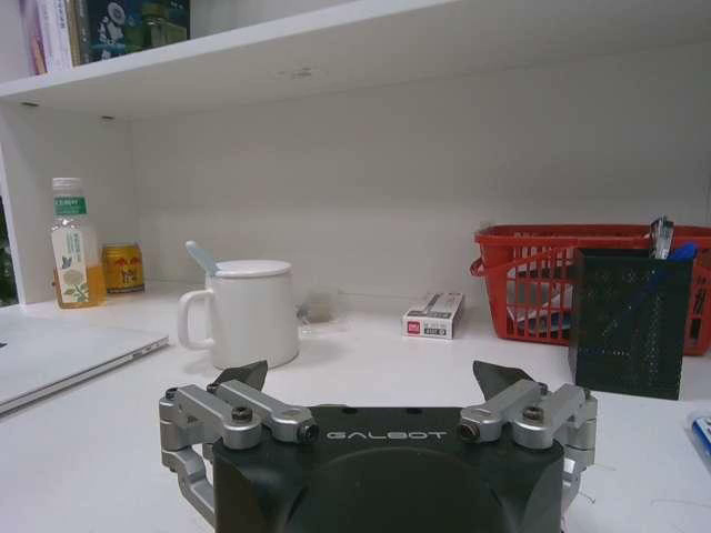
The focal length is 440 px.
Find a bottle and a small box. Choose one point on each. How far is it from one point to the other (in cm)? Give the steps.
Bottle: pixel (70, 262), depth ≈ 67.2 cm
Small box: pixel (433, 314), depth ≈ 50.9 cm
Difference in the image plane ≈ 53.8 cm
Depth difference = 67.2 − 50.9 = 16.3 cm
Distance = √(difference in the image plane² + depth difference²) = √(53.8² + 16.3²) = 56.2 cm
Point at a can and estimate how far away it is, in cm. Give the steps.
Pixel: (123, 269)
Edges: (121, 244), (124, 292)
Size in pixels = √((124 − 121)² + (292 − 244)²) = 48 px
True size ≈ 8.4 cm
Distance = focal length × true size ÷ size in pixels = 440 × 8.4 ÷ 48 = 77.0 cm
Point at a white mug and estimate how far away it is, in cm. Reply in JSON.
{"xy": [247, 310], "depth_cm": 40.2}
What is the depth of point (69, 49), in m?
0.657
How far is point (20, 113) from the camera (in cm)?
70.1
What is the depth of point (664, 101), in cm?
52.1
